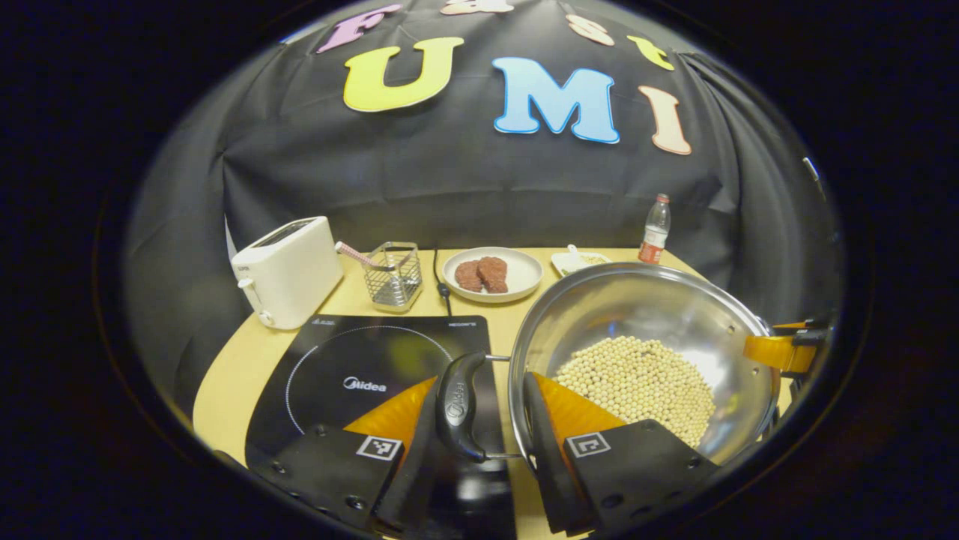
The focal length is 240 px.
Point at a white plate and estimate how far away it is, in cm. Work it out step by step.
Location: (524, 268)
Endpoints: (443, 274), (542, 274)
Size in pixels = 542 - 443 = 99 px
Physical size ~ 21.3 cm
Depth = focal length * physical size / size in pixels = 240 * 21.3 / 99 = 51.6 cm
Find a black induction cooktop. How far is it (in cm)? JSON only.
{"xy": [357, 358], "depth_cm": 25.4}
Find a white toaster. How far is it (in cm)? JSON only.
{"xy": [288, 268], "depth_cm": 31.6}
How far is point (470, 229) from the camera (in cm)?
63.8
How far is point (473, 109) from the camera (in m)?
0.472
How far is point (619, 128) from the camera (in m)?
0.475
